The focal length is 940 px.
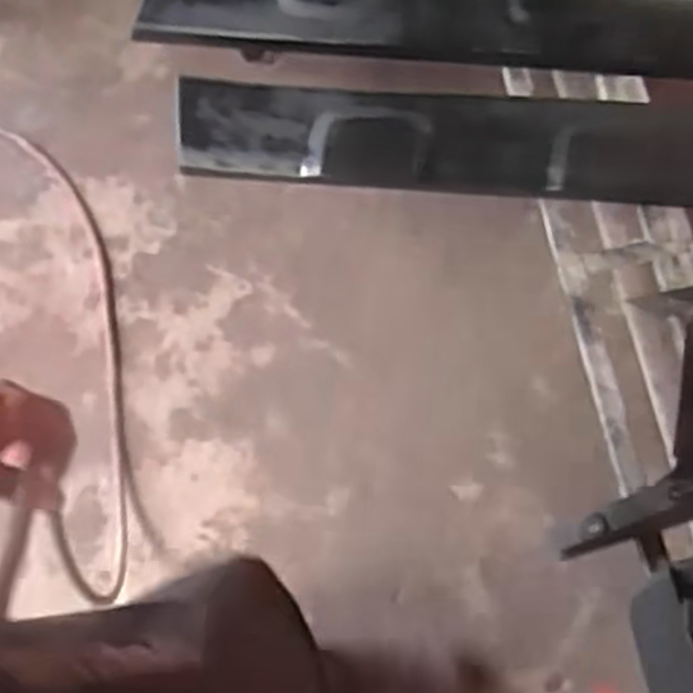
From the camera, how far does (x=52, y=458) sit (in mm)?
667

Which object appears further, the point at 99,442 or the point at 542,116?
the point at 99,442

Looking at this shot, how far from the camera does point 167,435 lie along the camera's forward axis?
1.359m

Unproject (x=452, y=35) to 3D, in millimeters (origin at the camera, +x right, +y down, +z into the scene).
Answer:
(126, -365, 1091)

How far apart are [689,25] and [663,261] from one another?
0.289 meters

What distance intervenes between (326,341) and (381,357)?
0.084 metres

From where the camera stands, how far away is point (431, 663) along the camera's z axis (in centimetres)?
123.5

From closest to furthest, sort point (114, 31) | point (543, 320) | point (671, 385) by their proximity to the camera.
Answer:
point (671, 385) < point (543, 320) < point (114, 31)

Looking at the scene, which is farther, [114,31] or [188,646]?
[114,31]

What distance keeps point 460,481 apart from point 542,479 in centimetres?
11.3

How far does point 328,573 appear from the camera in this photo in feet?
4.218

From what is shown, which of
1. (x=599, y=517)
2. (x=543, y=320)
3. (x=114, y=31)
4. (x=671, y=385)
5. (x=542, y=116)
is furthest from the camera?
(x=114, y=31)

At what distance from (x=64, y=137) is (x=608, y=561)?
3.548 feet

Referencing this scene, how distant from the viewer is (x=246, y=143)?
1.093 meters

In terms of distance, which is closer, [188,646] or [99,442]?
[188,646]

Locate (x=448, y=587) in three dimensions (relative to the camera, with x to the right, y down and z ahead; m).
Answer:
(0.139, 0.325, 1.261)

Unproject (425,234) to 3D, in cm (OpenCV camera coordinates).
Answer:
(11.7, -16.3, 135.5)

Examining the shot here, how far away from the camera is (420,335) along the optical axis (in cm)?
135.6

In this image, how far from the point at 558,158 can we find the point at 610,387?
0.267 m

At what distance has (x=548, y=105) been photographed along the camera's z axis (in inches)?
41.01

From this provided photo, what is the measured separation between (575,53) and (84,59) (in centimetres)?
91.1

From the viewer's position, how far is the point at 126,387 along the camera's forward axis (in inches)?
56.17

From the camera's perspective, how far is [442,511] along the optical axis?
1.281m
